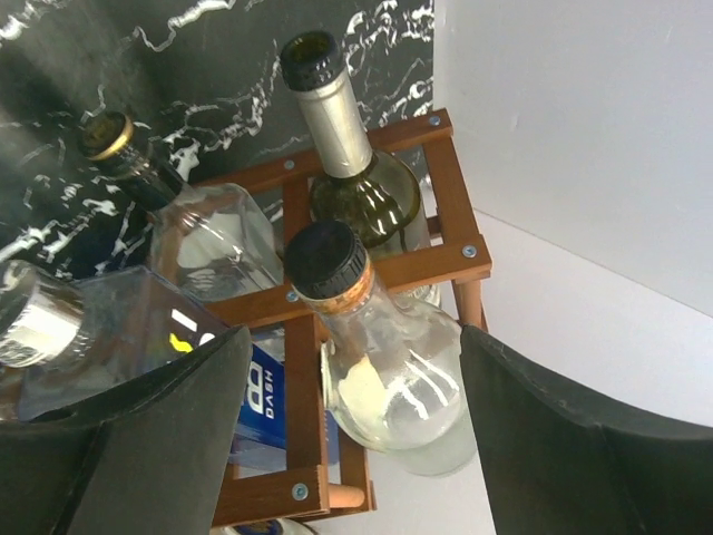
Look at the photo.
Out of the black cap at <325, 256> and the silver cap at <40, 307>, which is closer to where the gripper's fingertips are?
black cap
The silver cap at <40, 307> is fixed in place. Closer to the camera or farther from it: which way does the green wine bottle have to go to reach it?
closer
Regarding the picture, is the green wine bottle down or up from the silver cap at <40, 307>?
up
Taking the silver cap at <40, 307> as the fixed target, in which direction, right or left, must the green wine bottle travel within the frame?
left
